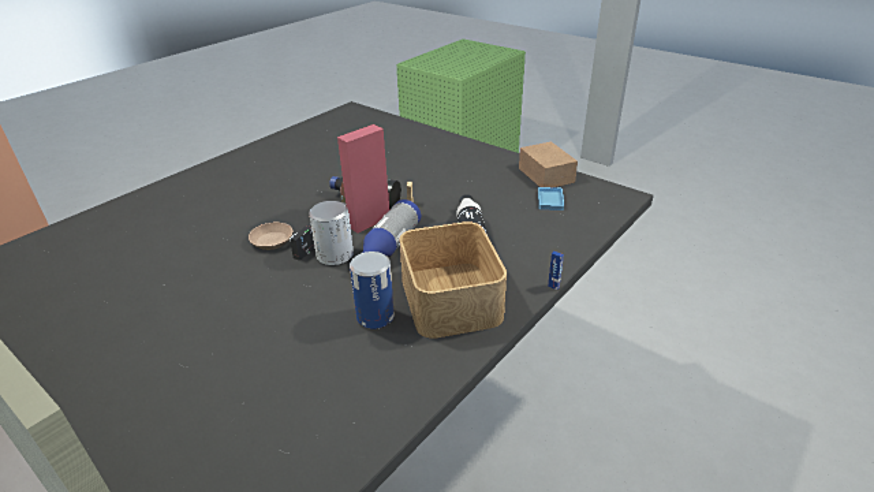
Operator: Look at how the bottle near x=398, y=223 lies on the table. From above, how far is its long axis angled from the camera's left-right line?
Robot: 67°.
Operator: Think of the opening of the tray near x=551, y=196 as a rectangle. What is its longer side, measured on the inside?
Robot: 7.7 centimetres.
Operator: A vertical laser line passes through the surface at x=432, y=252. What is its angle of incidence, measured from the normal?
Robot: 90°.
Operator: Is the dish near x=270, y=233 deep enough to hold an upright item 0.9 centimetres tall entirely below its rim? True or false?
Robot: True.
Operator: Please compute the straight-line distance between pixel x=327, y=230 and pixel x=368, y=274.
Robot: 20.9 centimetres.
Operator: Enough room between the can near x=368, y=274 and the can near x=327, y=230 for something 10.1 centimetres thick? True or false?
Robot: True.
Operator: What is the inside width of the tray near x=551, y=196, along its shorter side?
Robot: 5.1 centimetres.
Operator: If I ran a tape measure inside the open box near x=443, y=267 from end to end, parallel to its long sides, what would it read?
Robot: 18.0 centimetres.
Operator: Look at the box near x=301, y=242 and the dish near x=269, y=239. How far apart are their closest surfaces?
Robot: 3.6 centimetres.
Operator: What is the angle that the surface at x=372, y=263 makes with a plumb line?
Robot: 90°.
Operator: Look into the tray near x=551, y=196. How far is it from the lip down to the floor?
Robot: 1.1 centimetres.
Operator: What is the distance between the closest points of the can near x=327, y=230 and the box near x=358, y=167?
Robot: 5.1 centimetres.
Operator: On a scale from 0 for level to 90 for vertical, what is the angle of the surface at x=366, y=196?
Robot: 90°.
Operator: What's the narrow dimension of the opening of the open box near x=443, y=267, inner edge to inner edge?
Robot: 14.7 centimetres.
